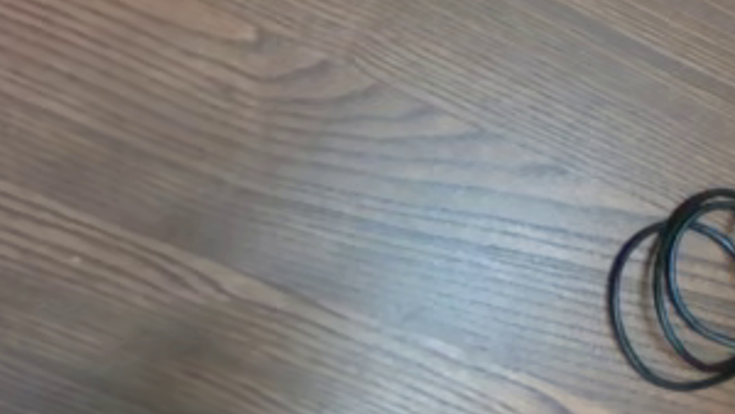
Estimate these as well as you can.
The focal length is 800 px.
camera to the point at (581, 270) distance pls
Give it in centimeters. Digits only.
44.6
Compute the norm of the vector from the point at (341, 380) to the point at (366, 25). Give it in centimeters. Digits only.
19.3
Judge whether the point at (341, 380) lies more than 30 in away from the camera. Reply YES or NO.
NO
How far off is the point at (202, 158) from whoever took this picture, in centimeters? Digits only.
43.3
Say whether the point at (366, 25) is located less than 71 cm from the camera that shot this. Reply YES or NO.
YES
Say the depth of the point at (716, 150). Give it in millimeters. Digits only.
462
